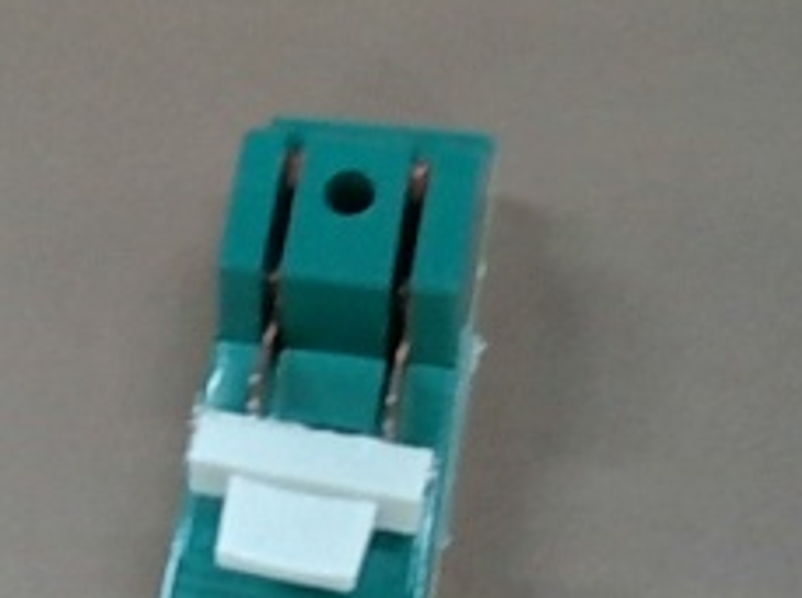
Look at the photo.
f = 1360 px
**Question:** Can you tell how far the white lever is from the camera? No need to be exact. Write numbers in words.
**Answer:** twenty-one centimetres

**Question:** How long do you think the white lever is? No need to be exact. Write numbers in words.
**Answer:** four centimetres

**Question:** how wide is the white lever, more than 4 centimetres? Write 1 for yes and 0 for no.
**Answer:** 0

